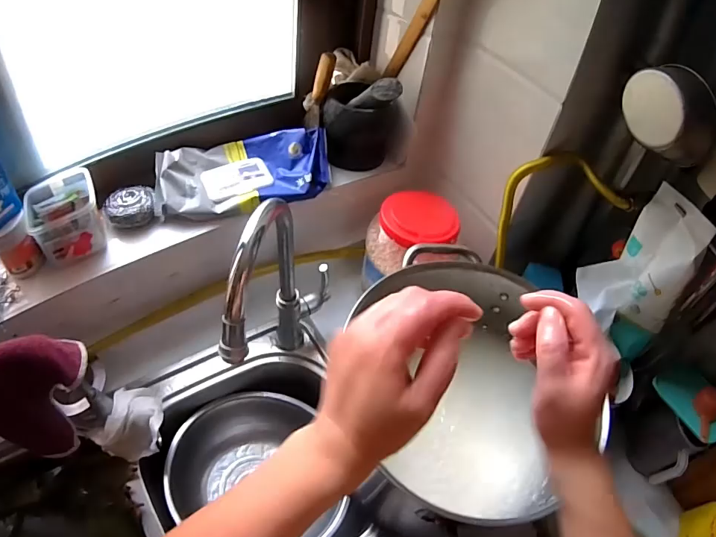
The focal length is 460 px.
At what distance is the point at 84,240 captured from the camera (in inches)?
20.88

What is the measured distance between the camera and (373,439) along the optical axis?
0.249m

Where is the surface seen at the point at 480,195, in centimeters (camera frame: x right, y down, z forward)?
(19.5, -11.9, 71.2)

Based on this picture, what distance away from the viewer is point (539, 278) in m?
0.691

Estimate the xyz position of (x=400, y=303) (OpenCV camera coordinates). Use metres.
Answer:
(0.024, 0.020, 0.265)

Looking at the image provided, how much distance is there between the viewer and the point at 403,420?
0.247 m

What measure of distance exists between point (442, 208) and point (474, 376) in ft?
0.787

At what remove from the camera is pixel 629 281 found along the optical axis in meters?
0.536

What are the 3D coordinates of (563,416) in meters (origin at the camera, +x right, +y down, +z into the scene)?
(0.138, 0.091, 0.268)

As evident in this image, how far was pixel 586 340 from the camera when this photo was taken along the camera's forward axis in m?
0.274

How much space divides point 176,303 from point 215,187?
18.1 cm

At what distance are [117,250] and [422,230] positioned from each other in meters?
0.422

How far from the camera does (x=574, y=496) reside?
0.267m

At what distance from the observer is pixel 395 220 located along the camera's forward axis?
634mm

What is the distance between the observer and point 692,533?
1.742ft

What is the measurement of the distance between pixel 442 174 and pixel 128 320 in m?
0.526
